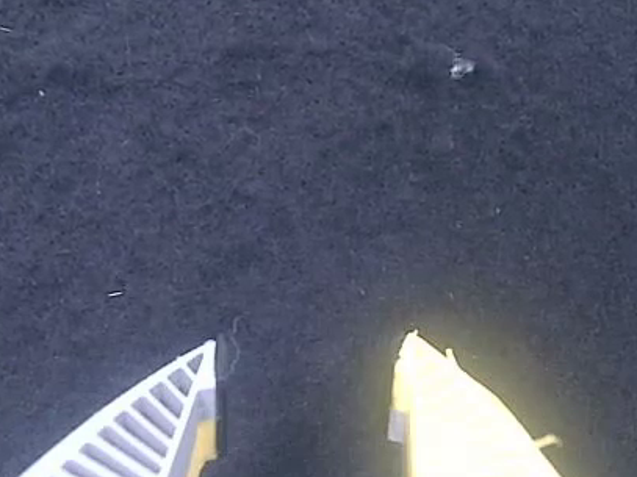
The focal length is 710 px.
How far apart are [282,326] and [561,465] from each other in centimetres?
8.1

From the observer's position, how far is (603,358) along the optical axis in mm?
199

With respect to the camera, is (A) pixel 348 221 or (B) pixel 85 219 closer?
(B) pixel 85 219

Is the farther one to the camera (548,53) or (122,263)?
(548,53)

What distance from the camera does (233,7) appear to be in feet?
0.66

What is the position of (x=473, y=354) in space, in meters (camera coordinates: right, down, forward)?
(0.041, 0.030, 0.187)

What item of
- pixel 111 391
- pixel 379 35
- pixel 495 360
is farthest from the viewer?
pixel 379 35

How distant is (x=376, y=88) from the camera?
206mm

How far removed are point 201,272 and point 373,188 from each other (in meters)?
0.05

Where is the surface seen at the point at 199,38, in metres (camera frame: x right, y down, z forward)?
(-0.032, -0.054, 0.195)

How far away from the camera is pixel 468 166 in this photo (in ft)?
0.68

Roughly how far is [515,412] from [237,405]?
2.90 inches

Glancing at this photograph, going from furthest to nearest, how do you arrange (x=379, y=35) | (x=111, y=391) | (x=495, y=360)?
(x=379, y=35), (x=495, y=360), (x=111, y=391)

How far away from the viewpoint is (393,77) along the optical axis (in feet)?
0.69

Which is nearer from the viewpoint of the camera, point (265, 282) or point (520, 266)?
point (265, 282)

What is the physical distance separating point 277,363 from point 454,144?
84 mm

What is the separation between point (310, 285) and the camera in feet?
0.59

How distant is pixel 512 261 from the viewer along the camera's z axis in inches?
7.90

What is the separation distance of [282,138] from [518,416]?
96 millimetres

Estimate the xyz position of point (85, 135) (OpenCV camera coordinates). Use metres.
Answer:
(-0.058, -0.026, 0.176)

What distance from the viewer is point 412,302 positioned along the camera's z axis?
0.19m

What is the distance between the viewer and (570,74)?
231 mm

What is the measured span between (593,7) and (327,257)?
13.6cm
